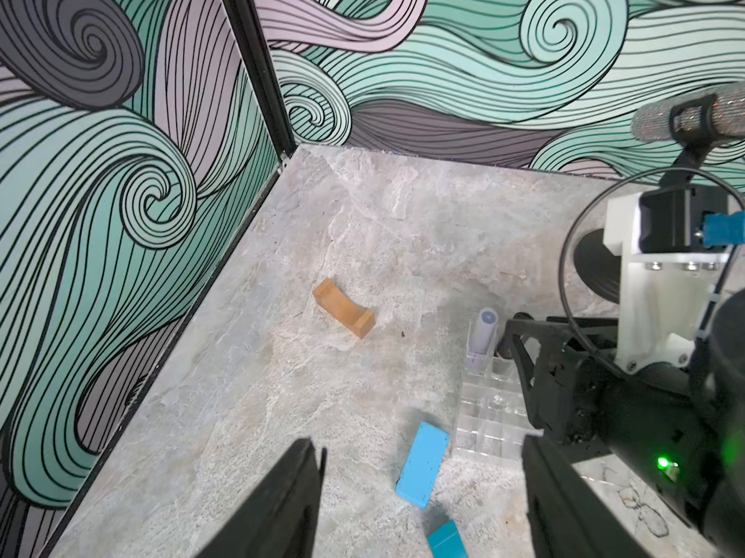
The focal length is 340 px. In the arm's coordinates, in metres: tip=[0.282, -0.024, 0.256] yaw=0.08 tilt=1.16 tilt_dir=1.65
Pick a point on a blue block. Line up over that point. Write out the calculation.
Blue block: pixel (422, 464)
Where the gripper would land: (417, 525)
Error right in the image ≈ 0.004 m
Error up in the image ≈ 0.038 m
Image right, in the arm's axes = (cos(yaw), sin(yaw)) = (cos(0.08), sin(0.08)) = (0.997, 0.080)
Image up, in the arm's axes = (-sin(yaw), cos(yaw)) = (-0.080, 0.997)
Move = error right · image right + error up · image up = 0.004 · (0.997, 0.080) + 0.038 · (-0.080, 0.997) = (0.001, 0.038) m
New position = tip + move = (0.282, -0.024) + (0.001, 0.038) = (0.283, 0.014) m
Distance to move = √(0.001² + 0.038²) = 0.038 m
Lined up to begin with (within 0.02 m)? 0.038 ≥ 0.02, so no
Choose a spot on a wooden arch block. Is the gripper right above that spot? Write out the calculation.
Wooden arch block: pixel (343, 308)
Where the gripper would land: (417, 525)
Error right in the image ≈ -0.087 m
Error up in the image ≈ 0.191 m
Image right, in the arm's axes = (cos(yaw), sin(yaw)) = (cos(0.08), sin(0.08)) = (0.997, 0.080)
Image up, in the arm's axes = (-sin(yaw), cos(yaw)) = (-0.080, 0.997)
Move = error right · image right + error up · image up = -0.087 · (0.997, 0.080) + 0.191 · (-0.080, 0.997) = (-0.102, 0.183) m
New position = tip + move = (0.282, -0.024) + (-0.102, 0.183) = (0.180, 0.159) m
Distance to move = √((-0.102)² + 0.183²) = 0.210 m
Lined up (within 0.02 m)? 0.210 ≥ 0.02, so no
